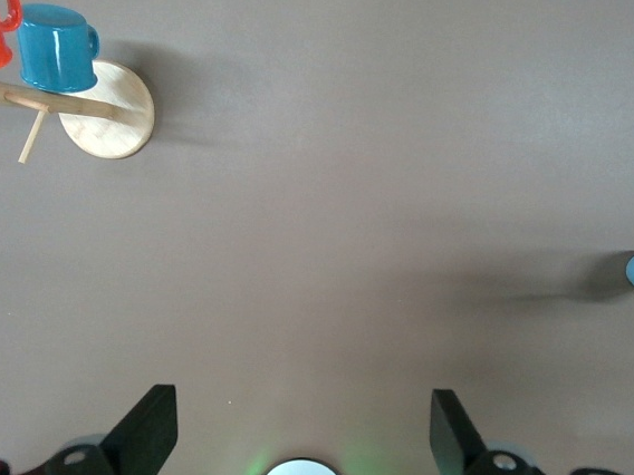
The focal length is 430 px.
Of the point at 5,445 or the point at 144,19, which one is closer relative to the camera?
the point at 144,19

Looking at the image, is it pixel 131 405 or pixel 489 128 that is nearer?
pixel 489 128

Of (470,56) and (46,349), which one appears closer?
(470,56)

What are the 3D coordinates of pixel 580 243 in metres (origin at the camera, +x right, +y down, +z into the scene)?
(0.395, 0.009, 0.629)

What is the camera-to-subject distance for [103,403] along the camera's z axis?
71.9 centimetres

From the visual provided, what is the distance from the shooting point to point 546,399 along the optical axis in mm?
684

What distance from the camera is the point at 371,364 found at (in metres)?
0.684

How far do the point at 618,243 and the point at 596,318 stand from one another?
4.76 inches

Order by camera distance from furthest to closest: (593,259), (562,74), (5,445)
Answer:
(5,445) > (593,259) > (562,74)

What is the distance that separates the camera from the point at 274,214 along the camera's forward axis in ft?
2.102

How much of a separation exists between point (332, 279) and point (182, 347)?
265mm

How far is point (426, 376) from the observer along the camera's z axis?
0.684 meters

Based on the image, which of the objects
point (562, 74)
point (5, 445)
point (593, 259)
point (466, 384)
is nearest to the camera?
point (562, 74)

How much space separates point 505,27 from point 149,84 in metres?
0.490

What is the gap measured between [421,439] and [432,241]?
342mm

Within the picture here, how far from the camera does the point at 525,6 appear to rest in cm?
56.8

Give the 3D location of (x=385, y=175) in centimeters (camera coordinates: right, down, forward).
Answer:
(9.9, -8.9, 62.2)

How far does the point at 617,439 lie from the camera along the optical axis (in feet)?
2.276

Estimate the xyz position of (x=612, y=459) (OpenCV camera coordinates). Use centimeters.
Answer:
(50.3, 37.9, 70.2)

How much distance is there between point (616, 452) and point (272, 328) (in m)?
0.618

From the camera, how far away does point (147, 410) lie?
0.132 meters

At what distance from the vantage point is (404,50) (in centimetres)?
58.6

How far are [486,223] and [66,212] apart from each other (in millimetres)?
623
